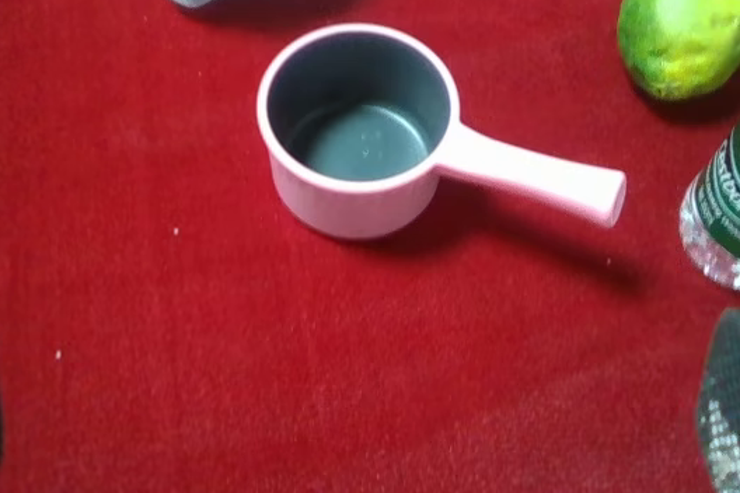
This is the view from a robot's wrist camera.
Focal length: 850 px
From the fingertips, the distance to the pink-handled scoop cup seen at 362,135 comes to 301mm.
